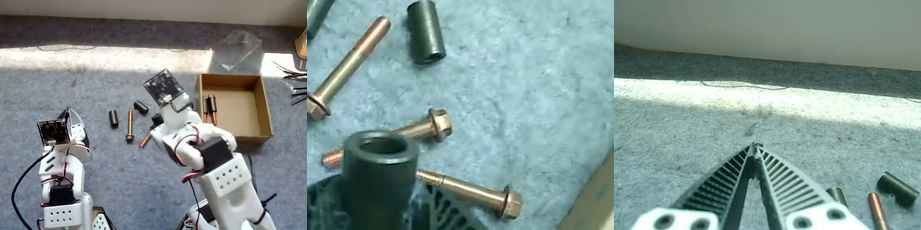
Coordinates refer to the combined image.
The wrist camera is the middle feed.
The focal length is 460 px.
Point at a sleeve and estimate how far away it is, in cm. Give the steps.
Position in the image: (377, 165)
Endpoints: (343, 205), (410, 210)
Span in pixels = sqrt((410 - 343)^2 + (210 - 205)^2) = 67 px
Actual span: about 1.6 cm
Distance from the camera = focal length * actual span / span in pixels = 460 * 1.6 / 67 = 11.0 cm
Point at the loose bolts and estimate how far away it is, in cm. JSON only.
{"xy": [467, 192], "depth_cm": 25.8}
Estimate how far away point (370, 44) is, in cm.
27.3
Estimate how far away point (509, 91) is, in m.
0.282
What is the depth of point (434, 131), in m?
0.261
